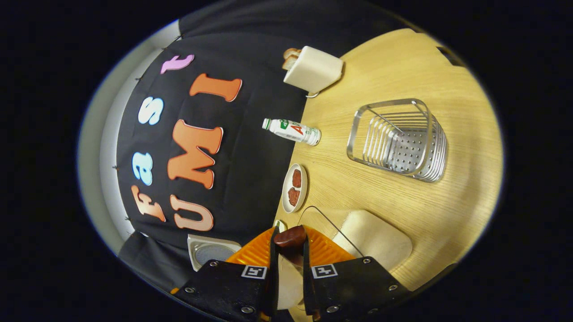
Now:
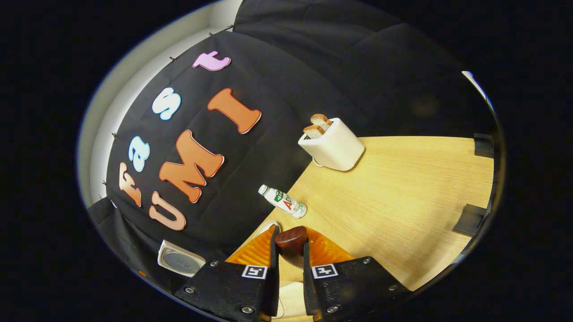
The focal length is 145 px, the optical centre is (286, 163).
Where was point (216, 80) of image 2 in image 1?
[188, 72]
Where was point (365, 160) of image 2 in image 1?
[349, 68]
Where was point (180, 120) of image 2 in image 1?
[169, 116]
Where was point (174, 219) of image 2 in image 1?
[201, 217]
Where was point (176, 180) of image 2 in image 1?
[185, 171]
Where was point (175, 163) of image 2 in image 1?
[179, 156]
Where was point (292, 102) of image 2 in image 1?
[265, 63]
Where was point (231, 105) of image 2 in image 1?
[211, 84]
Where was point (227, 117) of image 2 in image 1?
[211, 94]
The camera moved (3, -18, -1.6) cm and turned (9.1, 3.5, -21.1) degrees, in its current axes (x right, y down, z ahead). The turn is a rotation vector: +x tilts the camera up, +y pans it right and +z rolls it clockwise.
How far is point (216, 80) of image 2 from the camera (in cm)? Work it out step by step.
Match in image 1: (188, 72)
Lens distortion: too large to triangulate
Depth by eye ≈ 66.7 cm
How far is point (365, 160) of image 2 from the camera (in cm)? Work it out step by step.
Match in image 1: (349, 68)
Lens distortion: too large to triangulate
Depth by eye ≈ 38.0 cm
